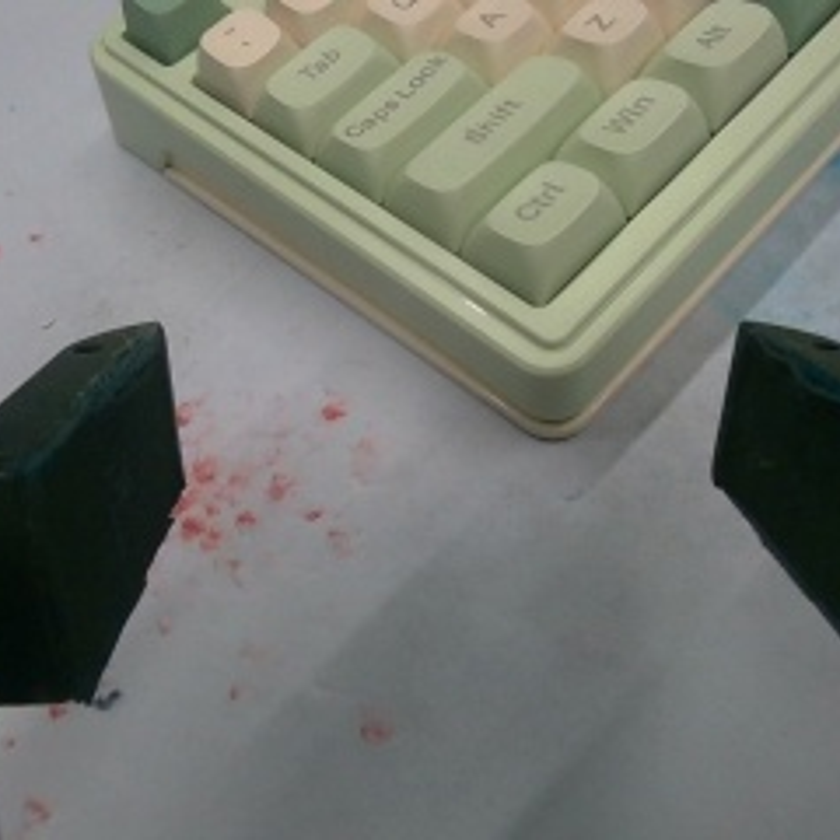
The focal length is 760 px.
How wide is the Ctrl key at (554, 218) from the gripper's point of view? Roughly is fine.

Best guess: 2 centimeters.

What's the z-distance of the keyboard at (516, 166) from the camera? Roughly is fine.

The keyboard at (516, 166) sits about 13 centimeters away.

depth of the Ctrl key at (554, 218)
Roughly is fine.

Maybe 12 centimeters.

